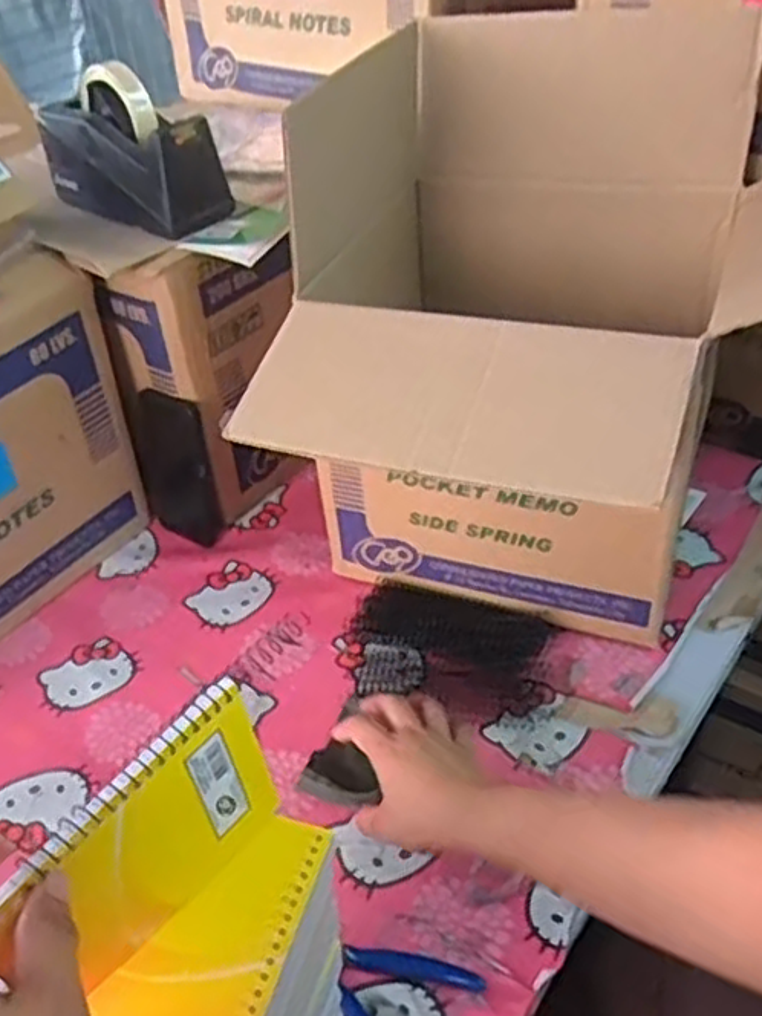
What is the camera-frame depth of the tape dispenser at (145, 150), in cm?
83.9
